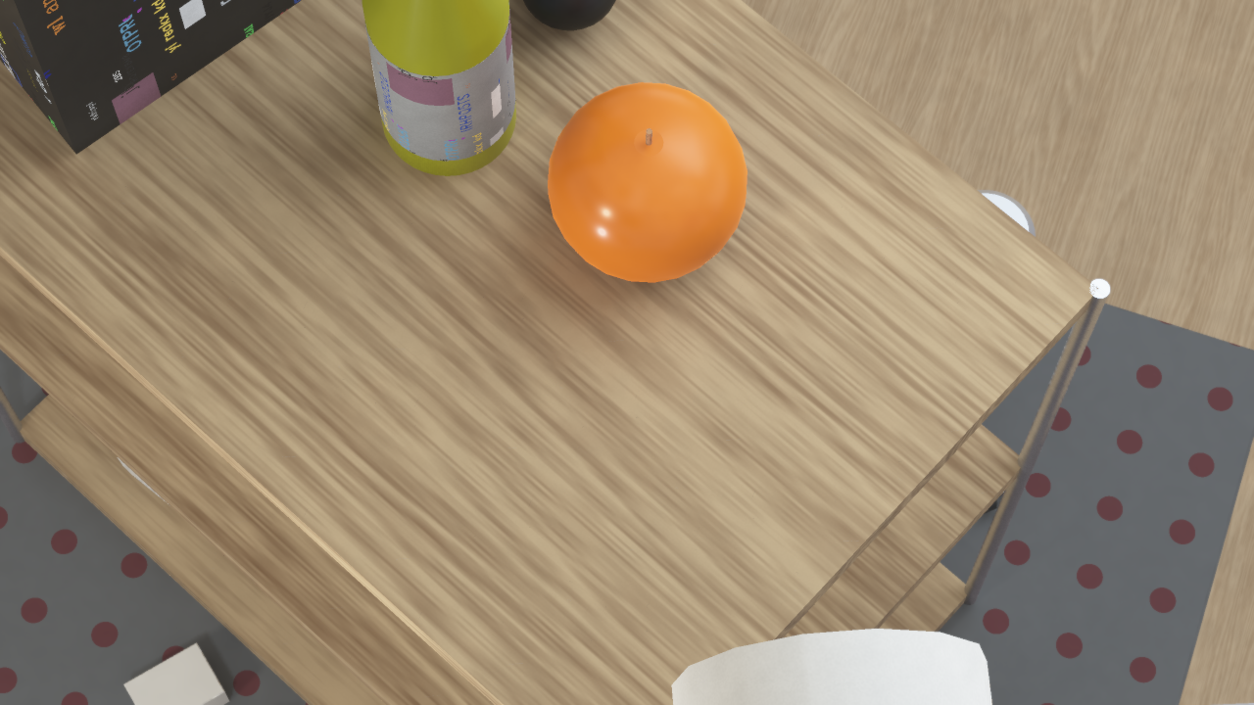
| camera-nearest of the surface at x=536, y=558 and the surface at x=315, y=679 | surface at x=536, y=558 |
| farther from lens, the surface at x=646, y=117 or the surface at x=203, y=661 | surface at x=203, y=661 |
| the block at x=178, y=681 depth from viewpoint (feet) | 5 |
| viewer distance to the surface at x=623, y=277 (feet) | 4 |
| the surface at x=543, y=512 observed depth (feet) | 4 |
| the surface at x=180, y=700 depth from viewpoint (feet) | 5 |
